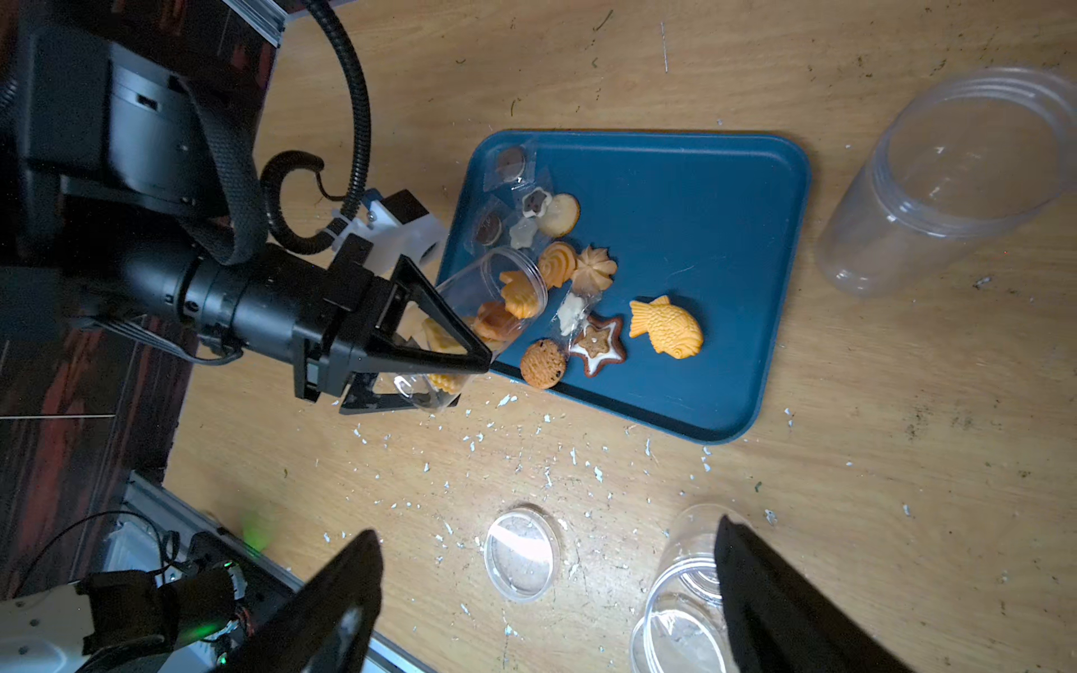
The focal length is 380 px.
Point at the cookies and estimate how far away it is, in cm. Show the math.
Position in the image: (666, 326)
Opposite edges: (630, 305), (701, 347)
Span in the image = sqrt((701 - 630)^2 + (347 - 305)^2) = 82 px
True span: about 6.1 cm
Depth = focal length * true span / span in the image = 380 * 6.1 / 82 = 28.3 cm
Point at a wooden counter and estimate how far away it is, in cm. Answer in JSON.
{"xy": [874, 408], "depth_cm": 24.3}
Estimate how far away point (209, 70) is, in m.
0.160
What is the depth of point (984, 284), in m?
0.231
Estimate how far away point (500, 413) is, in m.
0.350
